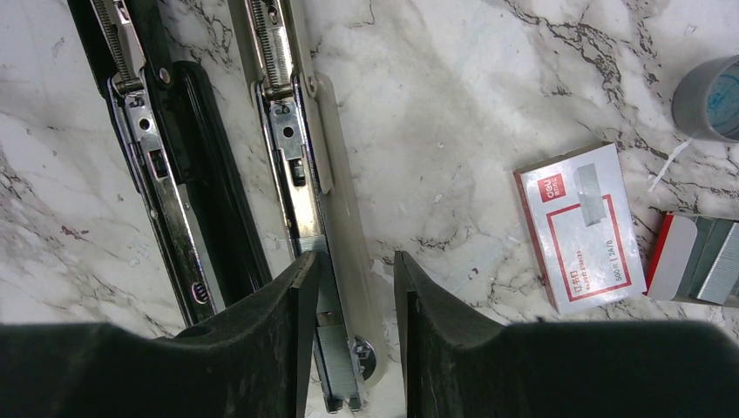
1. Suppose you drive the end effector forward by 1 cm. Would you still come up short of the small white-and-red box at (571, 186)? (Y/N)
Y
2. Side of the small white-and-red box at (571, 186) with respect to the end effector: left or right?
Right, as far as I can tell.
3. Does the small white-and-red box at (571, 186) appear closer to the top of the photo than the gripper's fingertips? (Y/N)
Y.
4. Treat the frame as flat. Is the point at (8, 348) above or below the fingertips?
The point at (8, 348) appears below the fingertips in the frame.
